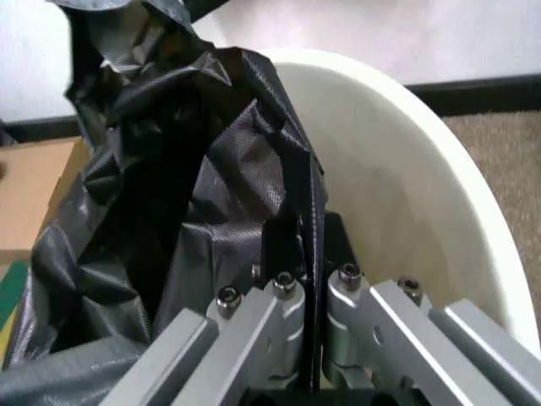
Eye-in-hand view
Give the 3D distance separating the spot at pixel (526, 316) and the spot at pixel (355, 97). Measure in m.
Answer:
0.126 metres
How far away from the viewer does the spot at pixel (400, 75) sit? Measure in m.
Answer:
0.429 metres
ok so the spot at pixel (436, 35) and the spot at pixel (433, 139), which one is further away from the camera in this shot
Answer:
the spot at pixel (436, 35)
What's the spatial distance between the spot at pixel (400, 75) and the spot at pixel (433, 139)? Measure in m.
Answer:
0.321 metres
